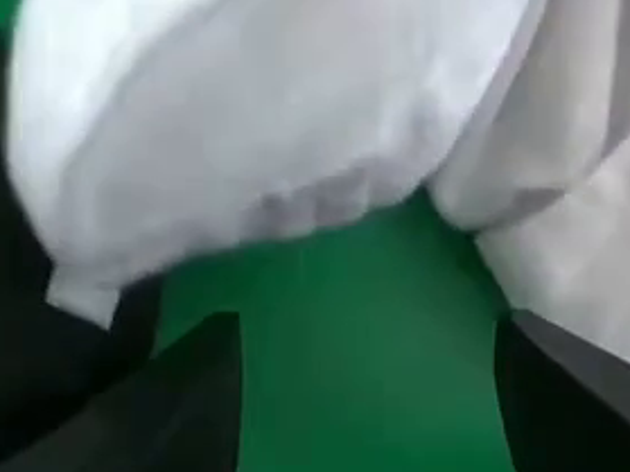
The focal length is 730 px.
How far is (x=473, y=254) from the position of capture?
169 mm

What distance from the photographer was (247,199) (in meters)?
0.075

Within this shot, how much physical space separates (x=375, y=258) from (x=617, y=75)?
6.9cm

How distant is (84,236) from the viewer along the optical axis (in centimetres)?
7.0

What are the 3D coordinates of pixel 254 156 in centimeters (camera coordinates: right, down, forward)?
(-0.6, -0.8, 7.3)

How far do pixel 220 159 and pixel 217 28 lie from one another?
0.013 m

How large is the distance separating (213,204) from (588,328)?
78 mm

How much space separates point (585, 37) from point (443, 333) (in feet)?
0.266

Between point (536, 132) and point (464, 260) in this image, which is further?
point (464, 260)

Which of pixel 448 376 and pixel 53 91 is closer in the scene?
pixel 53 91

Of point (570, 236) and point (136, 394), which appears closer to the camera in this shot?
point (136, 394)

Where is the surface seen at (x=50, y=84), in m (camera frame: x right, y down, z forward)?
(-0.024, -0.014, 0.066)

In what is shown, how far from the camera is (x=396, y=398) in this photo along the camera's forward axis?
0.173 metres

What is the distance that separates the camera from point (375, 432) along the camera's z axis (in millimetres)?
174

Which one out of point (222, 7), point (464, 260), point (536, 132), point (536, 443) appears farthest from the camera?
point (464, 260)

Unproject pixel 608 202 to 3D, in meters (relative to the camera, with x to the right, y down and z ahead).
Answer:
(0.047, -0.005, 0.115)

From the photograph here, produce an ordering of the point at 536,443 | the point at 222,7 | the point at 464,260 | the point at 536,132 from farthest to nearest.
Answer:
the point at 464,260
the point at 536,132
the point at 536,443
the point at 222,7

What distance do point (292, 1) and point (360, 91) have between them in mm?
12

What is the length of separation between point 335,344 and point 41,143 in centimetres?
11.2

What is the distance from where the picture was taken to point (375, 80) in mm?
74

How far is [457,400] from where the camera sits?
6.88 inches

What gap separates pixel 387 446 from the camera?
0.574 feet

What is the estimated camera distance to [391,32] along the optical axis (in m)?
0.073
